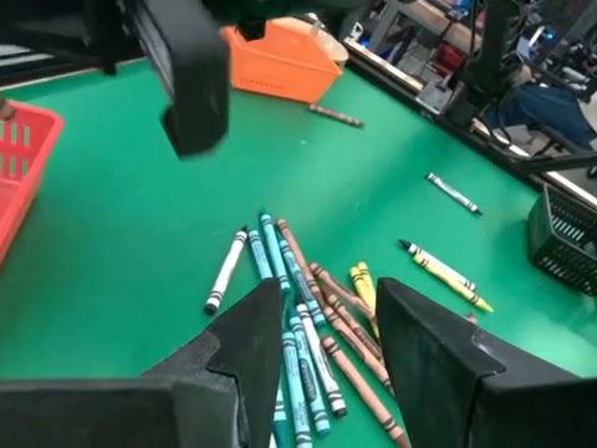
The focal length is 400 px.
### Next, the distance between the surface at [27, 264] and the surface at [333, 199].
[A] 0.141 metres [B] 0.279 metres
B

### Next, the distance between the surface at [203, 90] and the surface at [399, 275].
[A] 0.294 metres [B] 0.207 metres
A

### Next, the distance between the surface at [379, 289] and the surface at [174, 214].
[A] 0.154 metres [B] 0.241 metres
B

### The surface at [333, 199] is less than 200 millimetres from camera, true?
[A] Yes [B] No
B

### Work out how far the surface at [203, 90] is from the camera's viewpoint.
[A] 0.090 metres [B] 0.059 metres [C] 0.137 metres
C

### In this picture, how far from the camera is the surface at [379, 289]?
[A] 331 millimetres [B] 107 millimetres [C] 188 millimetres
B

